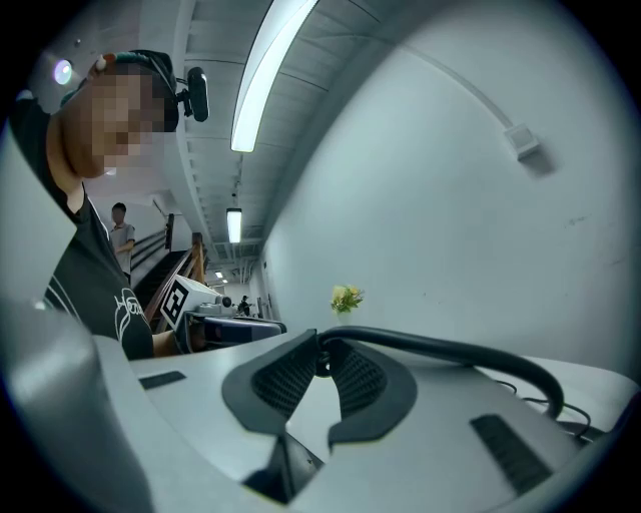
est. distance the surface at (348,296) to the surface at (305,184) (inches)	45.8
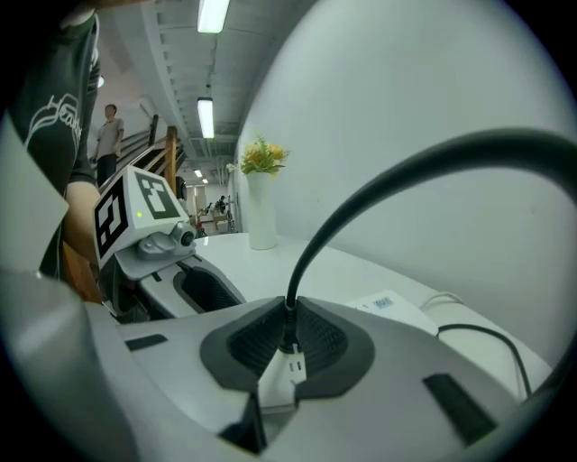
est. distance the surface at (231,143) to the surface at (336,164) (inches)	139.9
